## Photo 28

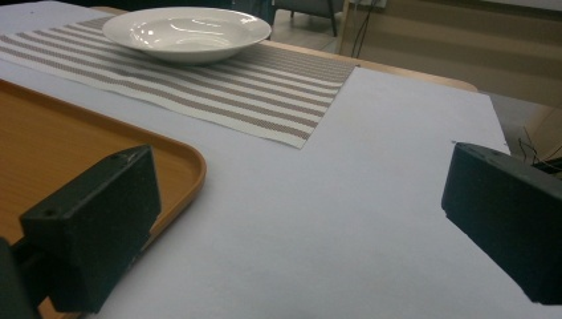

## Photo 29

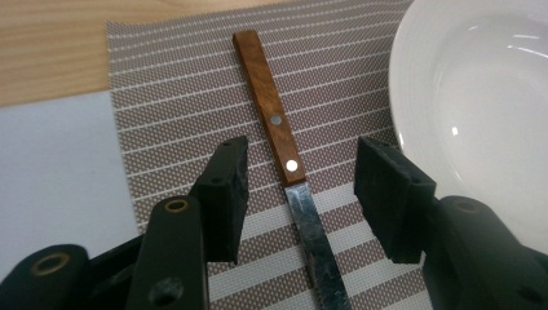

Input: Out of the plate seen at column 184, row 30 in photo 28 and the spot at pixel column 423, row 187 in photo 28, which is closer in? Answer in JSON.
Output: {"estimate": "spot at pixel column 423, row 187 in photo 28"}
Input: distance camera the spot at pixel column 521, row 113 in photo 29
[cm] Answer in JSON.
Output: {"estimate_cm": 19.3}
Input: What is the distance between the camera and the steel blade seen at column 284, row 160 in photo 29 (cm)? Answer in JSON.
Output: {"estimate_cm": 15.5}
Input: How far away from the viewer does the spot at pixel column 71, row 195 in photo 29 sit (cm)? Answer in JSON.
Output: {"estimate_cm": 14.2}
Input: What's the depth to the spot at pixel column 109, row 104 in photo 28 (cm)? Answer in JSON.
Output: {"estimate_cm": 27.1}
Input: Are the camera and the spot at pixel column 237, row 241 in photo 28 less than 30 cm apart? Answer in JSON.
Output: {"estimate": true}
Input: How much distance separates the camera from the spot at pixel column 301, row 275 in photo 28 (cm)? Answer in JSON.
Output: {"estimate_cm": 14.7}
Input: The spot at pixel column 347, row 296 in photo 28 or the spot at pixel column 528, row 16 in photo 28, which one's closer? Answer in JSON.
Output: {"estimate": "spot at pixel column 347, row 296 in photo 28"}
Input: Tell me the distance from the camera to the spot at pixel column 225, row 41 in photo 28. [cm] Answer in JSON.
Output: {"estimate_cm": 41.7}
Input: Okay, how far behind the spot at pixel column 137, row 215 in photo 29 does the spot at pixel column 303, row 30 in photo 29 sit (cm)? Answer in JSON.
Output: {"estimate_cm": 5.2}
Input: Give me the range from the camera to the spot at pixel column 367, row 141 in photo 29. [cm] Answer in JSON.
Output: {"estimate_cm": 9.9}
